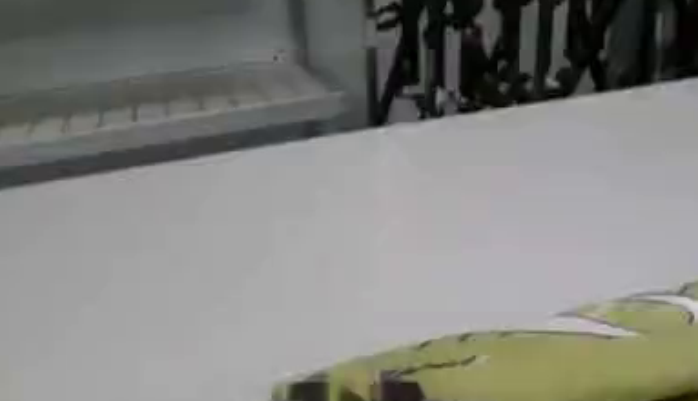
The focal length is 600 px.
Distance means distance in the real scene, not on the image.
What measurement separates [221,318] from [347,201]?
172 millimetres

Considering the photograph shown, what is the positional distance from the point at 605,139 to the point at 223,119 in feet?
2.076

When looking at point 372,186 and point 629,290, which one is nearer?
point 629,290

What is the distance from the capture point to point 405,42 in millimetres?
1326

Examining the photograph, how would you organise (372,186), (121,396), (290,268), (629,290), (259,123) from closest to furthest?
(121,396)
(629,290)
(290,268)
(372,186)
(259,123)

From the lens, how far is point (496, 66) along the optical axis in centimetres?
134.4

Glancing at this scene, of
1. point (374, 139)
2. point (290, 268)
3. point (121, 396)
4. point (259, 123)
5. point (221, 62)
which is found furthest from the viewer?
point (221, 62)

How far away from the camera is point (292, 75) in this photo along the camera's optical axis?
1.252 metres

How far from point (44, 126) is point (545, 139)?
0.839 metres

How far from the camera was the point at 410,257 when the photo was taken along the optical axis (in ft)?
1.257

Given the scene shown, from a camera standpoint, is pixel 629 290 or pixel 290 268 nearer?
pixel 629 290

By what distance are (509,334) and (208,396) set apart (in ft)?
0.478

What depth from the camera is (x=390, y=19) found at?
1.366m

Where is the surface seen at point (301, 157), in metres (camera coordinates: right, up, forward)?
(-0.046, 0.040, 0.581)

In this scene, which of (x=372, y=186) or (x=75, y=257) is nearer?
(x=75, y=257)

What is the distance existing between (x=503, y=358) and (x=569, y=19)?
135.4 cm

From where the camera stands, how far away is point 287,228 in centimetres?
43.5

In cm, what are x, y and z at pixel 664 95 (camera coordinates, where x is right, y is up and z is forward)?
(35.3, 11.6, 70.3)

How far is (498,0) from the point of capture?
1239mm

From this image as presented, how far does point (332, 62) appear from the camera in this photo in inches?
44.15

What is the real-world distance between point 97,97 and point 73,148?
0.258 metres

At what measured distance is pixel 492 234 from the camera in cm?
40.6

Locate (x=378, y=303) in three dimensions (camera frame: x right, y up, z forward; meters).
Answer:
(0.016, -0.058, 0.335)
